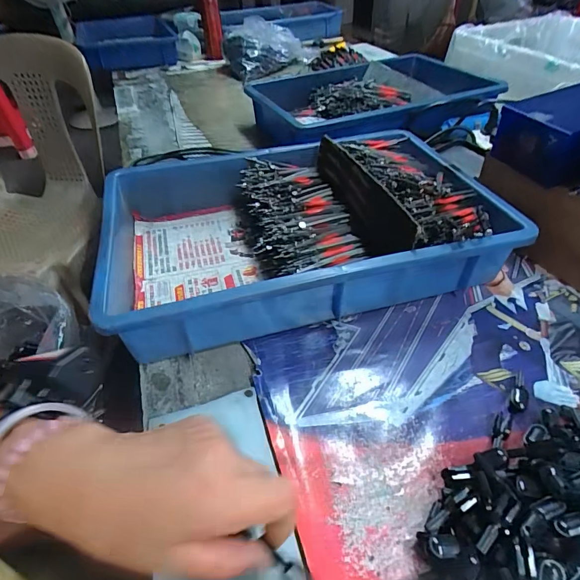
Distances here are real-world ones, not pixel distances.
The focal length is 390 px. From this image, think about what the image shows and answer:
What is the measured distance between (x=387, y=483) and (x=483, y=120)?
2.192ft

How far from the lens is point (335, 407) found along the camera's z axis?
34.4 centimetres

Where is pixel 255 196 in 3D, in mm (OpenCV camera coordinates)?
(-45, -124, 518)

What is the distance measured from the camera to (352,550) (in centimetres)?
26.4

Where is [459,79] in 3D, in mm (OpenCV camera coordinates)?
(411, -510, 947)

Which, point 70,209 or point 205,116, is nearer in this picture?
point 205,116

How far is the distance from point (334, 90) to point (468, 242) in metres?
0.588

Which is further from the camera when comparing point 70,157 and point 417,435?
point 70,157

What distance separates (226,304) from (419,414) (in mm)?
192

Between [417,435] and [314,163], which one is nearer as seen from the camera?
[417,435]

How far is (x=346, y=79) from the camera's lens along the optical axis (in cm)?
82.9

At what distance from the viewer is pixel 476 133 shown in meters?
0.670

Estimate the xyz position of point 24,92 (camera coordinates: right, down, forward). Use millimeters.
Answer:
(-733, -546, 1077)

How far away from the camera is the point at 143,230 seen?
545 millimetres

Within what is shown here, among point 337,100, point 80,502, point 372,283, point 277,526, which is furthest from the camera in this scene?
point 337,100

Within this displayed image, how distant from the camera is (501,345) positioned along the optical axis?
389mm

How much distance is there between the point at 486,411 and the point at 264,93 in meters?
0.691

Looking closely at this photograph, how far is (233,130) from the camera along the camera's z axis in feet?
2.787

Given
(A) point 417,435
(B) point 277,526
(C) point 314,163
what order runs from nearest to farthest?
(B) point 277,526, (A) point 417,435, (C) point 314,163

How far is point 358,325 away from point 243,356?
12.6cm

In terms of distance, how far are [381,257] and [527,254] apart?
0.783 ft

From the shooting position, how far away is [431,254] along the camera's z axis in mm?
375

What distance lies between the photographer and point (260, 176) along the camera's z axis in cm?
53.0
